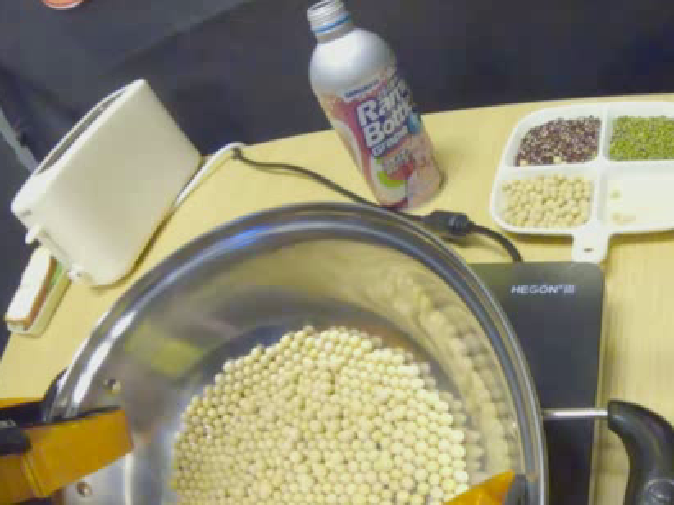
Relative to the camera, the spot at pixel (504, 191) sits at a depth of thirty-eight centimetres.
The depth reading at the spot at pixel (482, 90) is fifty-seven centimetres.
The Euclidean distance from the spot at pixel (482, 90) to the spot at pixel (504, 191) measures twenty-five centimetres.
